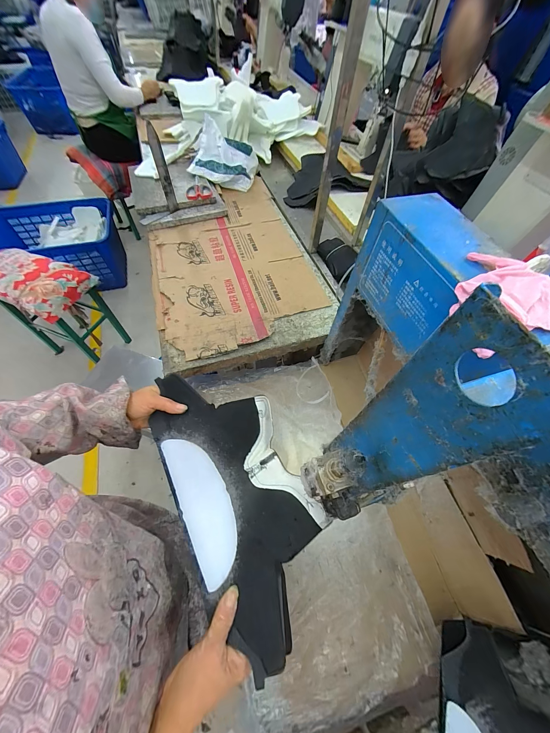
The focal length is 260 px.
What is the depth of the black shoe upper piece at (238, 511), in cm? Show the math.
Endpoints: (172, 373), (276, 674)
Physical span ≈ 46.2 cm
Apparent span = √((276 − 172)² + (674 − 373)²) = 318 px
Distance from the camera = focal length × physical span ÷ apparent span = 260 × 46.2 ÷ 318 = 37.8 cm
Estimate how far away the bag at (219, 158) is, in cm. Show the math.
Endpoints: (197, 143), (257, 170)
Physical span ≈ 29.2 cm
Apparent span = √((257 − 197)² + (170 − 143)²) = 66 px
Distance from the camera = focal length × physical span ÷ apparent span = 260 × 29.2 ÷ 66 = 115.0 cm
